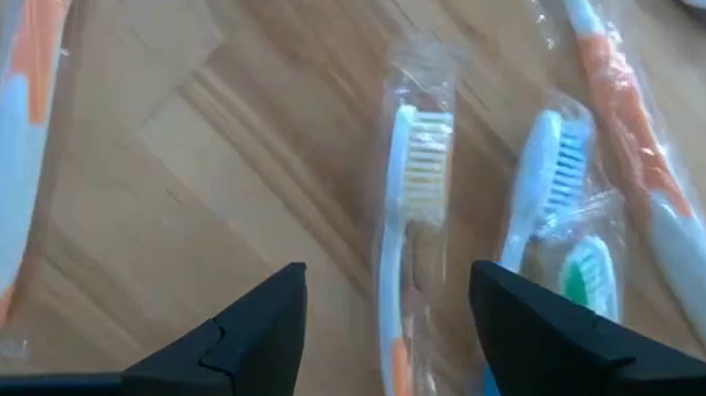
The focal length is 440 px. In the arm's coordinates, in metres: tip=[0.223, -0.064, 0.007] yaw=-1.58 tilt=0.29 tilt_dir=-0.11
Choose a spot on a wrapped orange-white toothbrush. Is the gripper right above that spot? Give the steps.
Wrapped orange-white toothbrush: pixel (402, 230)
Where the gripper would land: (390, 263)
Gap right in the picture ≈ 0.003 m
Gap up in the picture ≈ 0.010 m
Picture right, in the arm's axes = (cos(yaw), sin(yaw)) = (cos(-1.58), sin(-1.58)) = (-0.009, -1.000)
Picture up, in the arm's axes = (-sin(yaw), cos(yaw)) = (1.000, -0.009)
Move = gap right × picture right + gap up × picture up = 0.003 × (-0.009, -1.000) + 0.010 × (1.000, -0.009) = (0.010, -0.003) m
Target = tip + move = (0.223, -0.064) + (0.010, -0.003) = (0.233, -0.067) m
Length of the move = √(0.010² + (-0.003)²) = 0.010 m
Lined up (within 0.02 m)? 0.010 < 0.02, so yes
